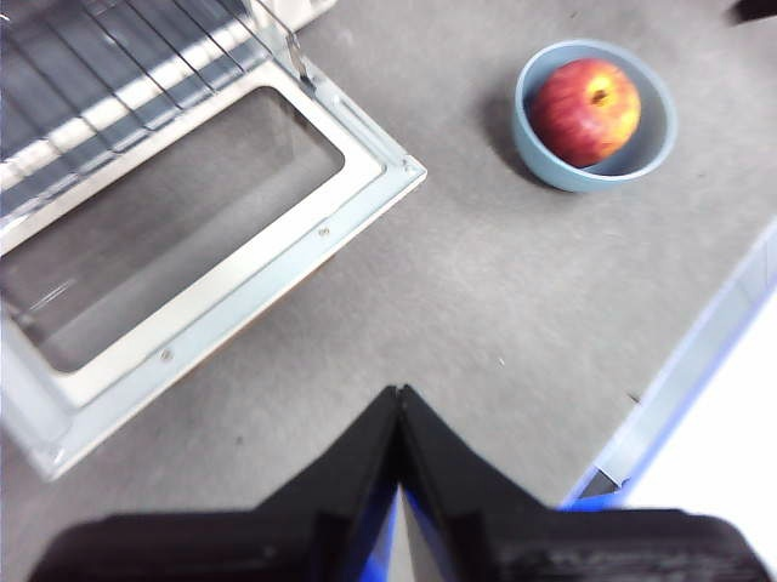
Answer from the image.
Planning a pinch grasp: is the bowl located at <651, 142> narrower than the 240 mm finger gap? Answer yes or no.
Yes
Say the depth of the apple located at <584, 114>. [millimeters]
388 mm
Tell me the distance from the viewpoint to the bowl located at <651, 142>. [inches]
16.2 in
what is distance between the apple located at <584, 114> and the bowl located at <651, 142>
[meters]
0.063 m
